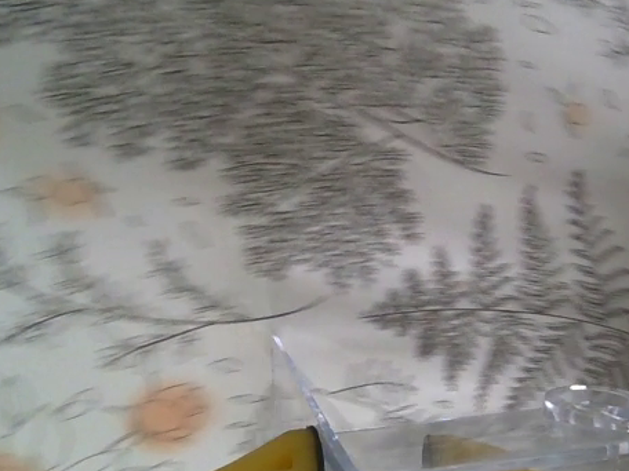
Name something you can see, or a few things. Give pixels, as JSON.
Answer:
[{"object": "clear box", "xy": [584, 441]}]

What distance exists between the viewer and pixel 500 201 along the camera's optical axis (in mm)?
174

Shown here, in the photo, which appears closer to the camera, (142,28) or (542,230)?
(142,28)

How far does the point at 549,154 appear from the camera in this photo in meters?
0.177

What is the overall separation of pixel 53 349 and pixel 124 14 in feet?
0.305

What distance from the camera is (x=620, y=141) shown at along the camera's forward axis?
182 millimetres

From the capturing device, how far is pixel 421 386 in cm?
17.0

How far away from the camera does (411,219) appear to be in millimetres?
169

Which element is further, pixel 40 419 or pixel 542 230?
pixel 542 230

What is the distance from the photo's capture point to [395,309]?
0.168 meters

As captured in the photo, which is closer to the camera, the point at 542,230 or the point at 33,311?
the point at 33,311

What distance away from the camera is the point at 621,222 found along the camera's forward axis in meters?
0.182

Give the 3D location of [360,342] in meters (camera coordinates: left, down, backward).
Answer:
(-0.015, 0.034, -0.166)

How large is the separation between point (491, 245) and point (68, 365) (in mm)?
132

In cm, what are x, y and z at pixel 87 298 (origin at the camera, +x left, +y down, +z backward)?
(6.2, 1.7, -15.3)

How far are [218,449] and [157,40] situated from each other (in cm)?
11.8

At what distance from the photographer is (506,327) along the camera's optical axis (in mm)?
175

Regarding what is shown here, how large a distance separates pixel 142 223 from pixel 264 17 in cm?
6.9
